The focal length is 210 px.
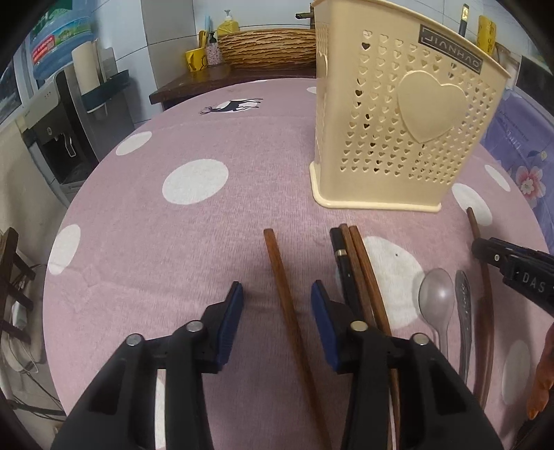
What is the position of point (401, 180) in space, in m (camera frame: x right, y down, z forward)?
(0.097, -0.041, 0.143)

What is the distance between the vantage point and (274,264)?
0.457ft

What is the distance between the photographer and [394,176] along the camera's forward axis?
0.140 metres

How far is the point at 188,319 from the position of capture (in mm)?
119

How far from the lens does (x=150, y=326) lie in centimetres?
11.4

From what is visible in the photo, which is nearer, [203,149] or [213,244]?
[213,244]

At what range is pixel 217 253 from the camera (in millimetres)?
148

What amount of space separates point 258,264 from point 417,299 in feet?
0.381

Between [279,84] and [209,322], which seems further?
[279,84]

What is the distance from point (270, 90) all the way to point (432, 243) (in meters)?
0.402

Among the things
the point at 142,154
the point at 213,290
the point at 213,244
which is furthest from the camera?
the point at 142,154

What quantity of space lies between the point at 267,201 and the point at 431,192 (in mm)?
148

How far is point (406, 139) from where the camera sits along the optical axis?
0.368 feet

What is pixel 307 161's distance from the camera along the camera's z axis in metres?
0.209

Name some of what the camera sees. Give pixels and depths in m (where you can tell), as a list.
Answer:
- patterned metal spoon (463, 311)
- holder (398, 145): 0.118 m
- clear plastic spoon (437, 297)

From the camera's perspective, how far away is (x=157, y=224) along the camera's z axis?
0.544 feet

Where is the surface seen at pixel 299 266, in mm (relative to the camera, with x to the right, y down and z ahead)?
(15, 23, 141)

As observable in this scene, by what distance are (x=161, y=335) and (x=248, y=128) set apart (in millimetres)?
254
